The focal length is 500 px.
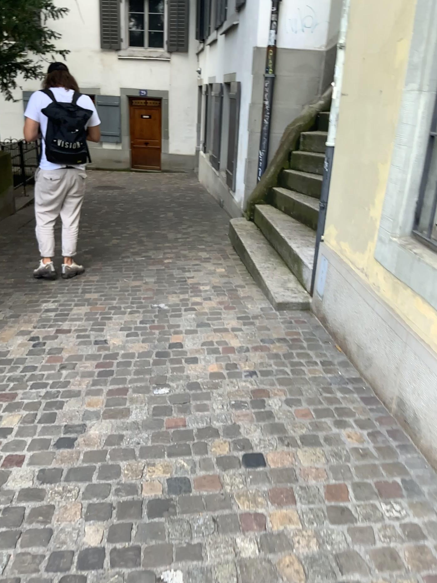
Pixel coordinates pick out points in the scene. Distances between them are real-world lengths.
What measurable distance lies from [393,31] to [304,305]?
1884mm

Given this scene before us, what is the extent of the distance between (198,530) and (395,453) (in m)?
0.89

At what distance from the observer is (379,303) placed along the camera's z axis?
2.50 m

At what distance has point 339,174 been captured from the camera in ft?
10.3

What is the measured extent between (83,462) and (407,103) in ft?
7.02

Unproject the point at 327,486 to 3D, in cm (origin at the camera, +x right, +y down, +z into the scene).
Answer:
(41, 73, 189)

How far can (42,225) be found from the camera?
4.46 m

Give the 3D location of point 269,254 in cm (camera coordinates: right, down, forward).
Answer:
(49, -36, 485)

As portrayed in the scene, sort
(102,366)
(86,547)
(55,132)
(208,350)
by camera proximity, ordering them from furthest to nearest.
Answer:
(55,132), (208,350), (102,366), (86,547)

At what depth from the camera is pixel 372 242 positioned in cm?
263

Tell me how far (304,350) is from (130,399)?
110 cm

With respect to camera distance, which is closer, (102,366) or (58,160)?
(102,366)

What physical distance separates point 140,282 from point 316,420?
7.93 feet

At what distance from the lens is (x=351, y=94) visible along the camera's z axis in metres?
2.97

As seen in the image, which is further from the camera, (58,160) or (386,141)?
(58,160)

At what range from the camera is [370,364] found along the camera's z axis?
2.59 metres

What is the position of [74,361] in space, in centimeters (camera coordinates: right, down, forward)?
(-83, 41, 289)

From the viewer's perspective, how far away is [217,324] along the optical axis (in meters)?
3.41

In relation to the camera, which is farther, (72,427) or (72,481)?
(72,427)

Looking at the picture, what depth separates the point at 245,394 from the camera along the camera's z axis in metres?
2.55

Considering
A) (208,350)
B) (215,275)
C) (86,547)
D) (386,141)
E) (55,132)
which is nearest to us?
(86,547)

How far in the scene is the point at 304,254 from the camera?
415cm

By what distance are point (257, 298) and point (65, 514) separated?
2.36 metres
